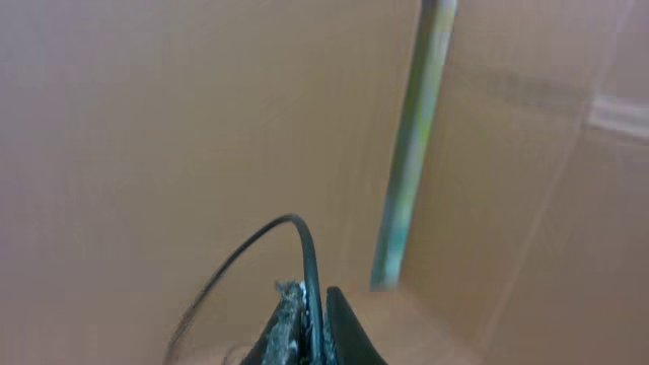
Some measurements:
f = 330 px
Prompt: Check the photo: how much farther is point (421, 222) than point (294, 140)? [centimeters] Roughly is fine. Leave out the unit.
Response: 15

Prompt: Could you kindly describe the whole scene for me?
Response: The scene is mostly filled with plain, out-of-focus tan and brown surfaces, with a blurred, slightly tilted greenish strip right of centre. In the foreground, a dark, thin, curved line arches up from the bottom, next to dark, angular shapes that are probably part of the gripper. A short pale strip is also visible near the right edge.

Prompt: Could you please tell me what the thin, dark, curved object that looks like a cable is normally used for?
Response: A cable is normally used to carry electrical power or signals.

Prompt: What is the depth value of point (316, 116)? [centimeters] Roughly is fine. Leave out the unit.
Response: 47

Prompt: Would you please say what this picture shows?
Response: It shows a thin dark cable-like curve rising above dark, pointed shapes at the bottom edge, in front of blurry tan-brown surfaces with a greenish upright strip.

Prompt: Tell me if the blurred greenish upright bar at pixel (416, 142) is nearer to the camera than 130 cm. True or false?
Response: True

